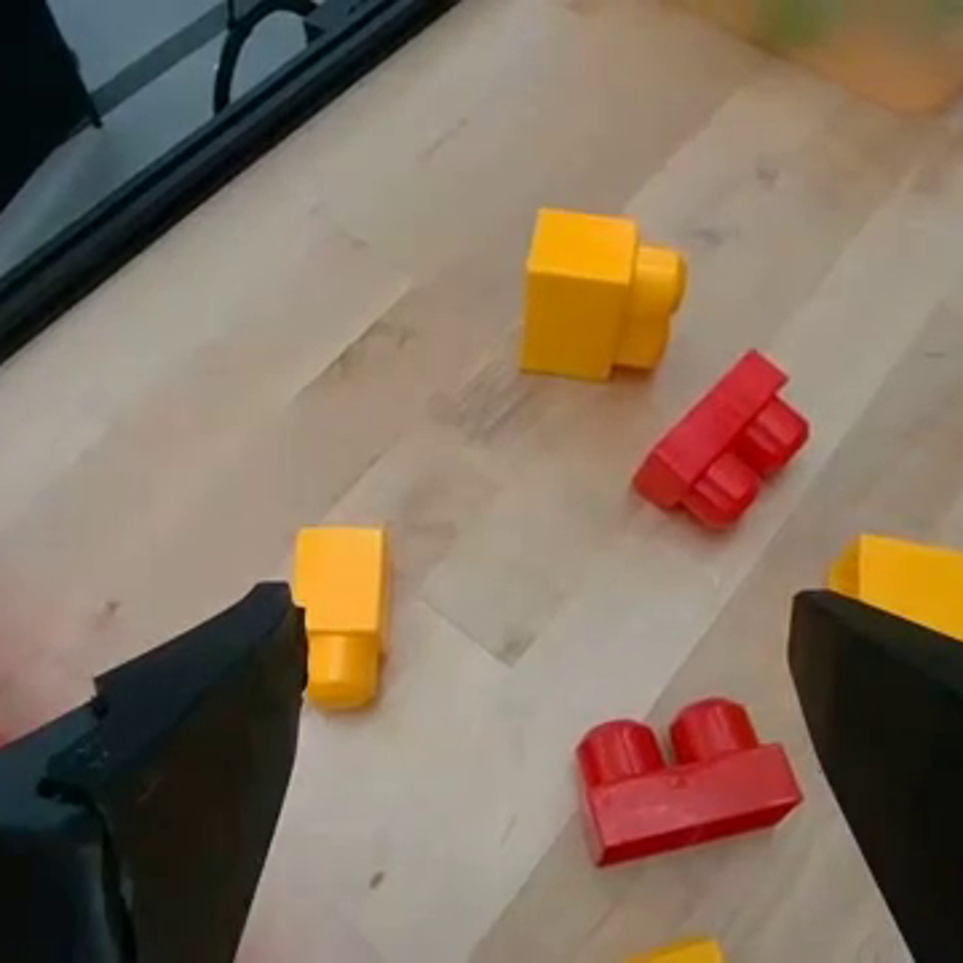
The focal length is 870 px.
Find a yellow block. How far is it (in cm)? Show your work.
Location: (335, 613)
Opposite edges: (341, 525), (341, 710)
Span in the image = 710 − 525 = 185 px
Real span ≈ 6.3 cm
Distance from the camera = focal length × real span / span in the image = 870 × 6.3 / 185 = 29.6 cm
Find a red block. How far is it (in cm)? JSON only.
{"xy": [688, 779], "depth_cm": 26.7}
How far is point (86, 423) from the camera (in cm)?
36.2
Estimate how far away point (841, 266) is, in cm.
39.4
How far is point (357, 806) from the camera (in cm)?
29.4
